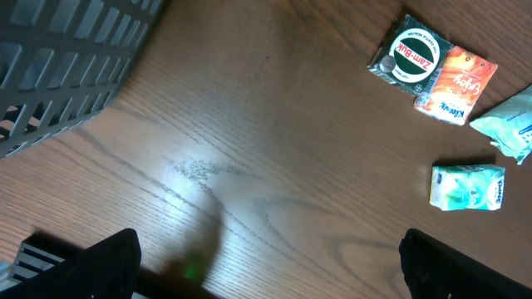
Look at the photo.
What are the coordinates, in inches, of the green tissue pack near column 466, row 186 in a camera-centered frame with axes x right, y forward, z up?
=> (9.3, 12.5, -1.7)
